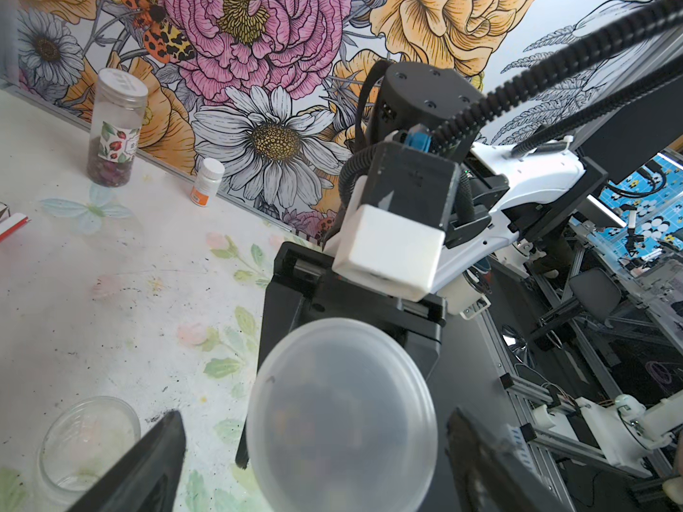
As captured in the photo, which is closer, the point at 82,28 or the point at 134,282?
the point at 134,282

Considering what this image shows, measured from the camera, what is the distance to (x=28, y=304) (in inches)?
14.02

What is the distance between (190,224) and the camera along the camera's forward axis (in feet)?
1.877

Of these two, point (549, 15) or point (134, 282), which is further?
point (549, 15)

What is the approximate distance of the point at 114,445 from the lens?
19.7cm

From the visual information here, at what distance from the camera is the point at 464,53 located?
0.585 m

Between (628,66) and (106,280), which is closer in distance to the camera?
(106,280)

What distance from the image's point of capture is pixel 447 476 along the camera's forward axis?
55.8 centimetres

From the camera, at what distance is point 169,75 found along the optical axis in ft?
1.957

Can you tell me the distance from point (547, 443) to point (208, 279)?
0.808m

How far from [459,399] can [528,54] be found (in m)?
0.639

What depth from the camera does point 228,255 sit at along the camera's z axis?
1.895 ft

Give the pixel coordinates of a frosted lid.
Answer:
(341,431)

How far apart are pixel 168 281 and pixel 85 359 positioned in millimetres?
146

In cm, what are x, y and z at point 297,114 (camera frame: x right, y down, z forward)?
(-9.4, -27.4, 65.1)

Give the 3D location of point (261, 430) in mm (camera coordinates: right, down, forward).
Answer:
(-23, 46, 90)

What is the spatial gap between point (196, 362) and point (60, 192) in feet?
1.075

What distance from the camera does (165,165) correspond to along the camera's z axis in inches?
27.09

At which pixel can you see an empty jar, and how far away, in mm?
(88, 447), 189 mm
